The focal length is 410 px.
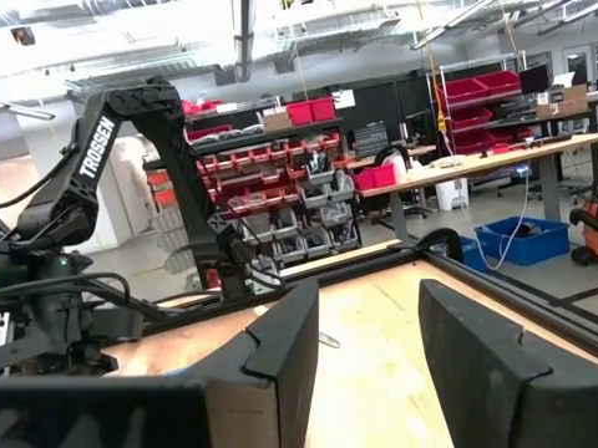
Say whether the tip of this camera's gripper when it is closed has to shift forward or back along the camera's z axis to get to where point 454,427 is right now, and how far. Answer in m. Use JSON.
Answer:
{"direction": "back", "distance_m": 0.027}

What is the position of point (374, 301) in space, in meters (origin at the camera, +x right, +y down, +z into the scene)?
(0.122, 0.125, 0.640)

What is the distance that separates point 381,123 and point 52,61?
3361 mm

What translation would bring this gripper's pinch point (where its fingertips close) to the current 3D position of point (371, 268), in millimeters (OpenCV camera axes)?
(123, 67, 662)

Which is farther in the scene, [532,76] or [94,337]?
[532,76]

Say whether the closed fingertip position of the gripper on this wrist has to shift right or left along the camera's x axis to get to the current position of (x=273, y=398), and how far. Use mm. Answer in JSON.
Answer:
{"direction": "left", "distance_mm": 22}

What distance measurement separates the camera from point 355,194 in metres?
2.274

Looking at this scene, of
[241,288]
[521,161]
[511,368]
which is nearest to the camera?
[511,368]

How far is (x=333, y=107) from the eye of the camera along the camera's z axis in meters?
2.266

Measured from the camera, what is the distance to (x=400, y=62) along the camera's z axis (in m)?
4.958

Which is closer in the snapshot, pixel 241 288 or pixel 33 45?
pixel 241 288

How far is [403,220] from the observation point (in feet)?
8.377

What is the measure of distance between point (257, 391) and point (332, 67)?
5.316 meters

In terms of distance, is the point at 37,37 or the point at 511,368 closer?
the point at 511,368

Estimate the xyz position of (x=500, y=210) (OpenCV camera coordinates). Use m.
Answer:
(1.764, -0.114, 3.402)

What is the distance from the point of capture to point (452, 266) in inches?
26.10

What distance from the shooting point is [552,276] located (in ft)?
7.356

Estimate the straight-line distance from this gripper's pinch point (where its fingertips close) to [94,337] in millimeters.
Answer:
443

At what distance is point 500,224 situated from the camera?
2767 mm

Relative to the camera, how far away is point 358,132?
13.819 feet

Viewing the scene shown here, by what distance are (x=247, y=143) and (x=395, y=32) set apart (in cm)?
341.6

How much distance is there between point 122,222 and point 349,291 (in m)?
5.069

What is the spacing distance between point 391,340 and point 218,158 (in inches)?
75.38

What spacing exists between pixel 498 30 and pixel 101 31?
15.098ft

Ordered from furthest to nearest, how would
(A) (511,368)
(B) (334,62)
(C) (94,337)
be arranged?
(B) (334,62)
(C) (94,337)
(A) (511,368)

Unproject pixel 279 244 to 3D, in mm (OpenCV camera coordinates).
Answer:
(-105, 118, 2336)

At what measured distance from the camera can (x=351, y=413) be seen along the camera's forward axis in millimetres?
395
